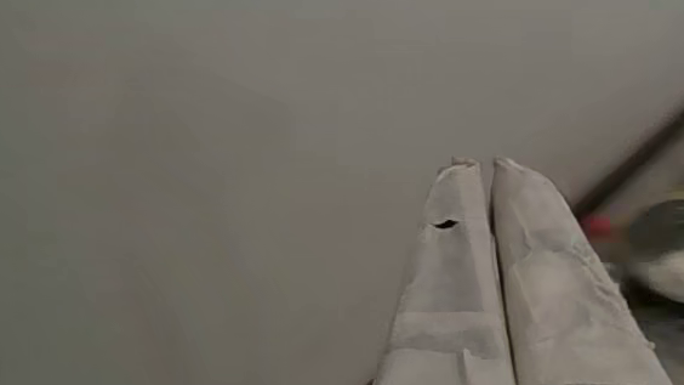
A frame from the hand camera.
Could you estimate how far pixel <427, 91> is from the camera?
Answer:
~640 millimeters
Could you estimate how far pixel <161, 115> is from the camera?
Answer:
~485 millimeters
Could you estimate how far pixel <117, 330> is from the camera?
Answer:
~544 millimeters
